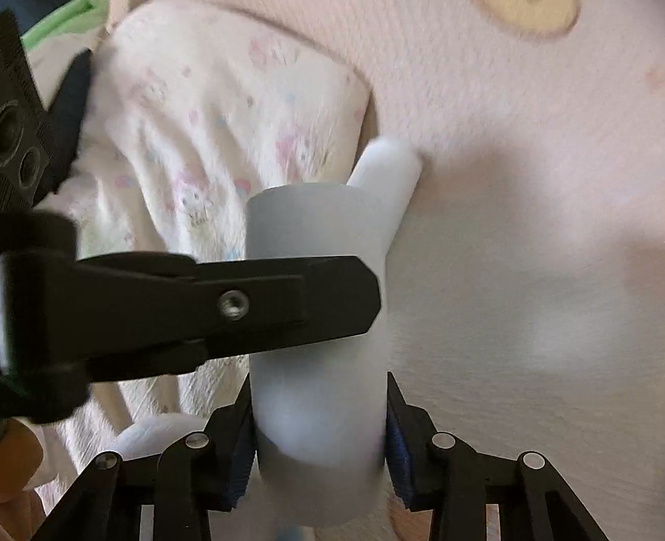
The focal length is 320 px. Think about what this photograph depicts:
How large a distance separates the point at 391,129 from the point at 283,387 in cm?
17.5

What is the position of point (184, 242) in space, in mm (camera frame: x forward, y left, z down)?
(217, 110, -22)

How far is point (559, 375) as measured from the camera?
4.67 inches

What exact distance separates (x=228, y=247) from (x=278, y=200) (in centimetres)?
13.8

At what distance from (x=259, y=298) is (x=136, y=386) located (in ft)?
0.636

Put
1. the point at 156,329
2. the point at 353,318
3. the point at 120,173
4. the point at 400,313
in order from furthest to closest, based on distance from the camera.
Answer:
the point at 120,173
the point at 400,313
the point at 353,318
the point at 156,329

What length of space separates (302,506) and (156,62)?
1.204 ft

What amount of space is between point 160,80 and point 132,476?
0.322 meters

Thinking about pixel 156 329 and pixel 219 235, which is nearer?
pixel 156 329

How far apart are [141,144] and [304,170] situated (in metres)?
0.175

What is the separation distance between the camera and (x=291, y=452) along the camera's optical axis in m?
0.082

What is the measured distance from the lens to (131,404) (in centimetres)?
18.4

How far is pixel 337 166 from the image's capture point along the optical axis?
0.689 feet

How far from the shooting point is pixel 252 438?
8.9 cm

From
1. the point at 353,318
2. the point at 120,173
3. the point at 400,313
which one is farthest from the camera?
the point at 120,173

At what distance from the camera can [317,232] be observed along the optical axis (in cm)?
8.4

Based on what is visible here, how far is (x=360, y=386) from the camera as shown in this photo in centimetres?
8.5

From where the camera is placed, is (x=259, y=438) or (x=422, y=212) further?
(x=422, y=212)

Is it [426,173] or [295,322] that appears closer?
[295,322]

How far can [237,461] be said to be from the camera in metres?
0.071

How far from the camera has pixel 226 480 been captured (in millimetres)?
61

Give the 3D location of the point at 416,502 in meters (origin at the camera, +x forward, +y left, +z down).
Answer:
(0.059, -0.021, 0.055)

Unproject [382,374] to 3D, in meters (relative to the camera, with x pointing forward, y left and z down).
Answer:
(0.092, -0.015, 0.031)
